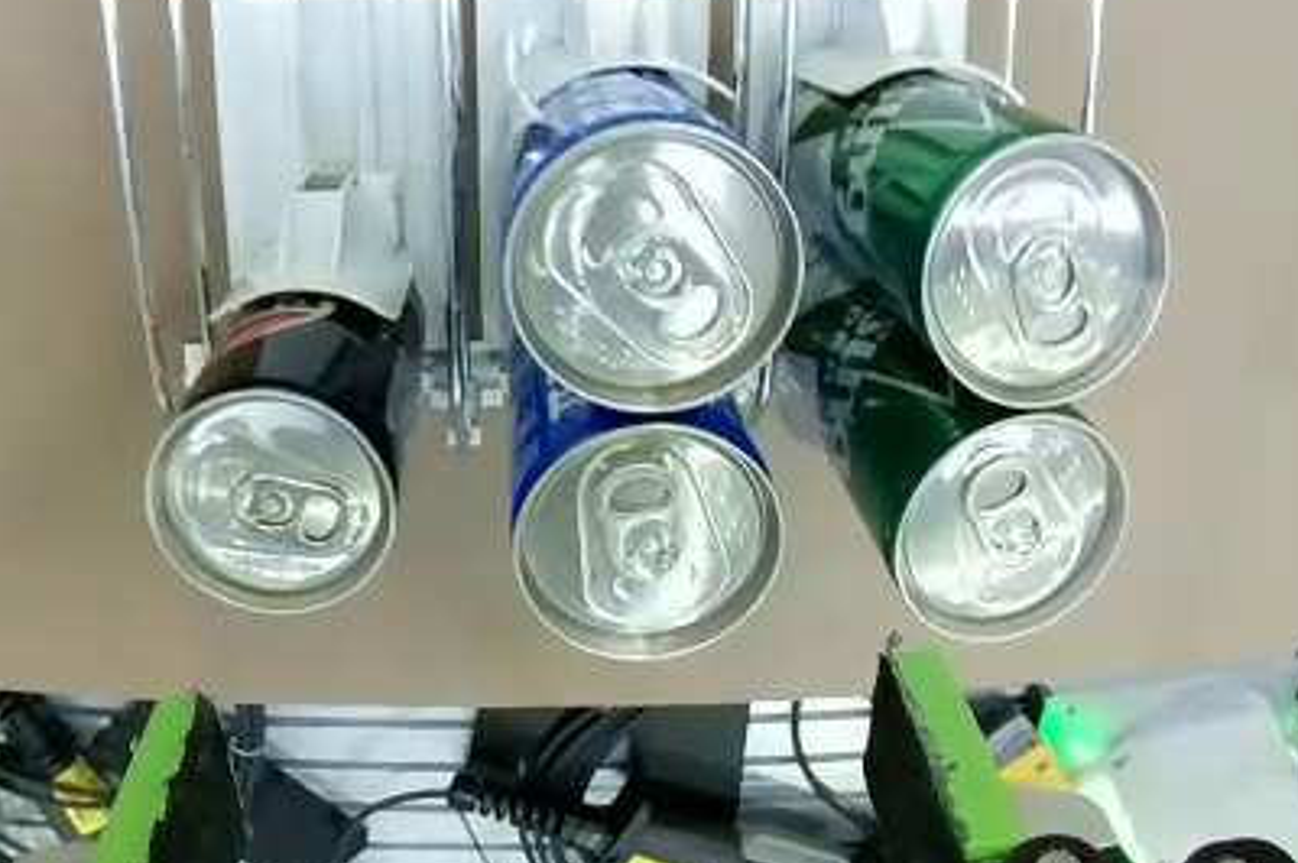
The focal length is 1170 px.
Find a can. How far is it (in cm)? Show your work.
Position in the image: (650, 235)
Edges: (507, 238), (796, 238)
Size in the image = 796 - 507 = 289 px
Real size: about 5.1 cm
Distance from the camera = focal length * real size / size in the image = 1170 * 5.1 / 289 = 20.6 cm
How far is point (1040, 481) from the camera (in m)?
0.216
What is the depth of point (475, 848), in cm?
63.5
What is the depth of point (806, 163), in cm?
28.0
